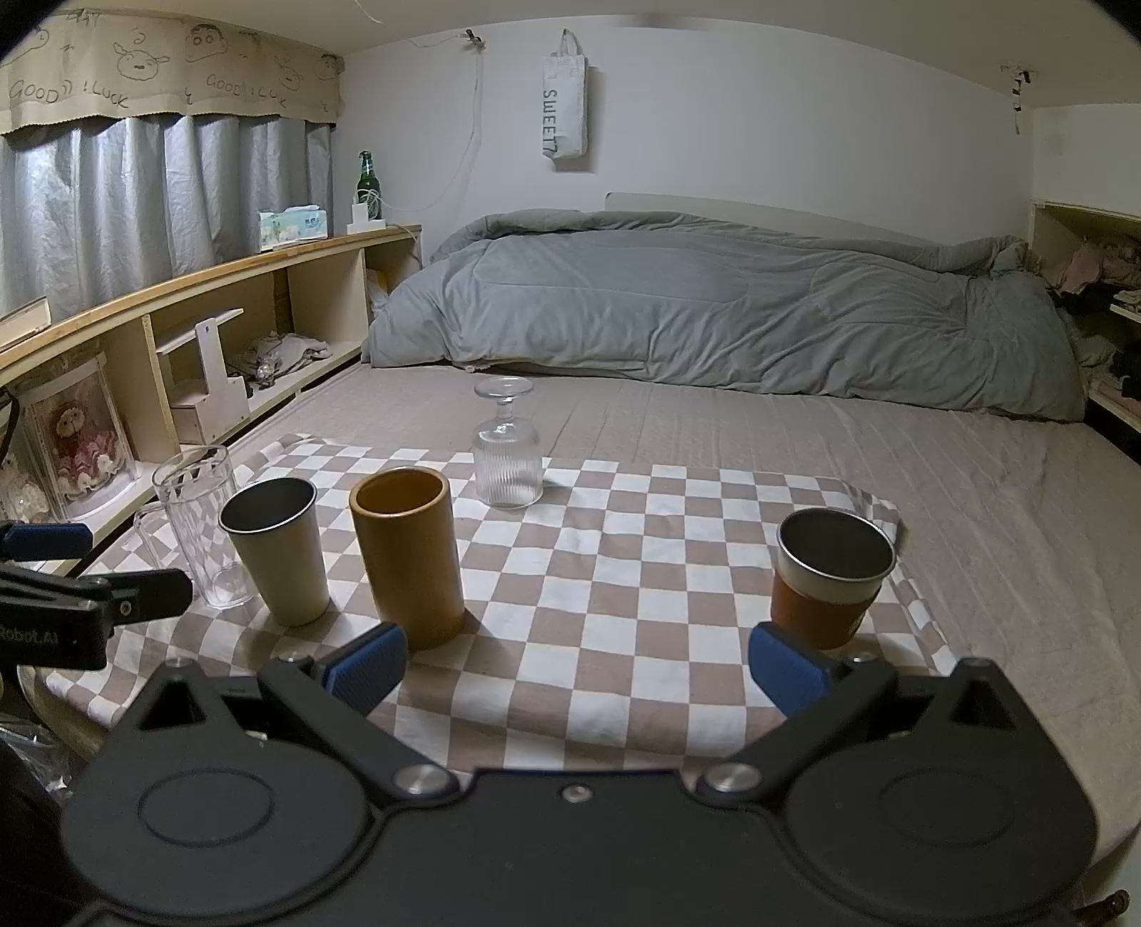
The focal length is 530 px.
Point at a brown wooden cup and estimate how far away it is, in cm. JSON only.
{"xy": [429, 574], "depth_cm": 34.6}
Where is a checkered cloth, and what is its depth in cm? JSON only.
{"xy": [615, 600], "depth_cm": 42.2}
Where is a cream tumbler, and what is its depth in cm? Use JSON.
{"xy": [267, 533], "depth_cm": 32.5}
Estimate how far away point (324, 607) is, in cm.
39.6
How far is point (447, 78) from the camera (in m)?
1.161
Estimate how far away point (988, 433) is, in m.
0.917
